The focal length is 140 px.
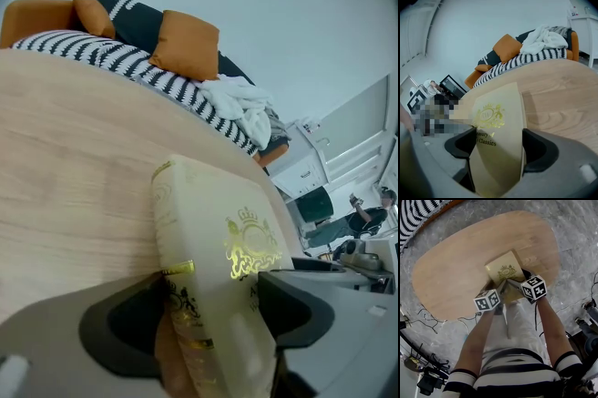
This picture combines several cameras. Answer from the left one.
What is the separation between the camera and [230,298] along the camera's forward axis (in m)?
0.07

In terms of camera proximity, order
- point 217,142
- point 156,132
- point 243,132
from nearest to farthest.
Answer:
1. point 156,132
2. point 217,142
3. point 243,132

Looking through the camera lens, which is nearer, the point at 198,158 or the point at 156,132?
the point at 156,132

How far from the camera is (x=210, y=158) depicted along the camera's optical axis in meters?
0.24

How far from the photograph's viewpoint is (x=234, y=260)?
8.7 cm

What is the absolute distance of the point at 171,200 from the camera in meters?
0.09

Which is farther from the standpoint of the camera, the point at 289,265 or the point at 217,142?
the point at 217,142

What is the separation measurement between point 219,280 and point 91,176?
130 millimetres

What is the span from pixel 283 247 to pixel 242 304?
0.11 meters

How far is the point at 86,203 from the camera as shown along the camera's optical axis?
0.10m

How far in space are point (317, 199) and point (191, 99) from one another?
2.54 meters

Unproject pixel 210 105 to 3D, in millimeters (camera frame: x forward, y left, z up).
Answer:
(632, -48, 478)

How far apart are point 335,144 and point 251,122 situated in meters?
1.97

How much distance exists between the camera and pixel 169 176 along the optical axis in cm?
9.9

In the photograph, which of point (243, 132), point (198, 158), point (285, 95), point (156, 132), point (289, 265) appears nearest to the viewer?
point (289, 265)

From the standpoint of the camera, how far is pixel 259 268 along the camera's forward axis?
0.10m

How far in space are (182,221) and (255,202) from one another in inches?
2.90

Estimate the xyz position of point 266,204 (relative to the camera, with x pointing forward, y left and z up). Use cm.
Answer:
(13.8, -7.2, -0.5)

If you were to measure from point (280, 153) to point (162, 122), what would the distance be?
0.86m

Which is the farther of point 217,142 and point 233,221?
point 217,142

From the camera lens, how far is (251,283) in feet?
0.28

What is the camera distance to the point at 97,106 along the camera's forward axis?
5.59 inches

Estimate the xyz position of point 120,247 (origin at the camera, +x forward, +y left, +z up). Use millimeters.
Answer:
(96, 60, -36)
